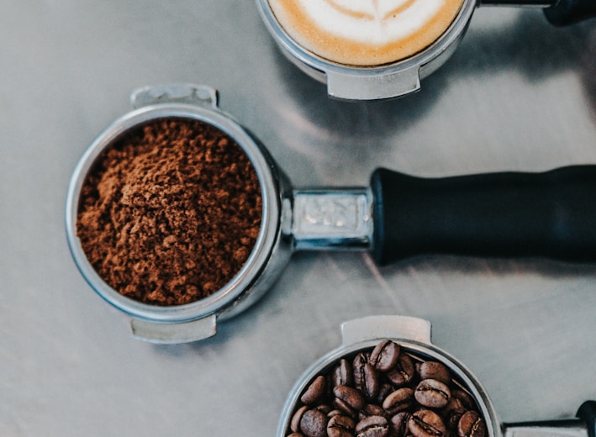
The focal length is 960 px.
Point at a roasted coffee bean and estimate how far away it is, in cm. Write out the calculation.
Pixel: (370, 381)
Edge pixels: (368, 363), (371, 399)
Size in the image = sqrt((371 - 368)^2 + (399 - 363)^2) = 36 px
Real size: about 1.1 cm
Distance = focal length * real size / size in the image = 960 * 1.1 / 36 = 29.3 cm
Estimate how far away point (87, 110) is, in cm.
34.4
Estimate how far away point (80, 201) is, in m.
0.31
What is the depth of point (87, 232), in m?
0.30
